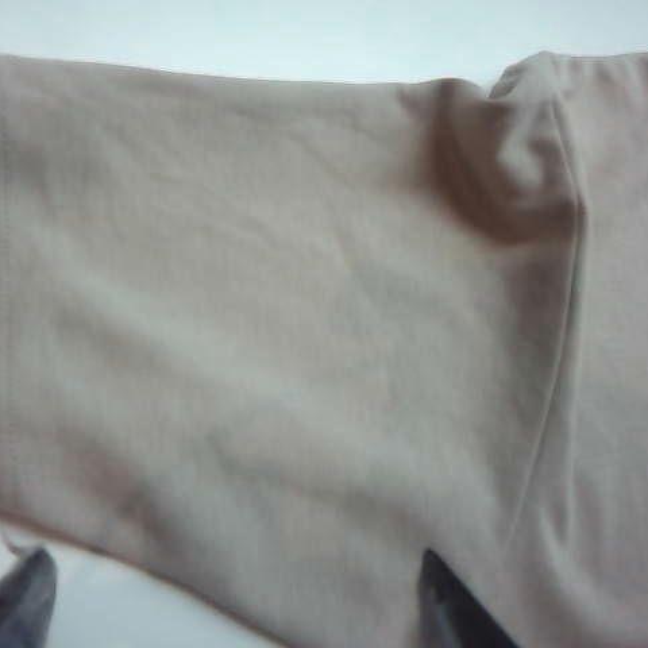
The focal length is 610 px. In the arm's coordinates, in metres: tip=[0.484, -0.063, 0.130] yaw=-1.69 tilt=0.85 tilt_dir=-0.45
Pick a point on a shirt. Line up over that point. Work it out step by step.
Shirt: pixel (254, 339)
Spot straight below the gripper: (152, 541)
Error right in the image ≈ 0.026 m
Error up in the image ≈ 0.060 m
Image right, in the arm's axes = (cos(yaw), sin(yaw)) = (cos(-1.69), sin(-1.69)) = (-0.119, -0.993)
Image up, in the arm's axes = (-sin(yaw), cos(yaw)) = (0.993, -0.119)
Move = error right × image right + error up × image up = 0.026 × (-0.119, -0.993) + 0.060 × (0.993, -0.119) = (0.056, -0.033) m
Goal = tip + move = (0.484, -0.063) + (0.056, -0.033) = (0.540, -0.096) m
Distance to move = √(0.056² + (-0.033)²) = 0.065 m
Already lined up (within 0.02 m)? 0.065 ≥ 0.02, so no
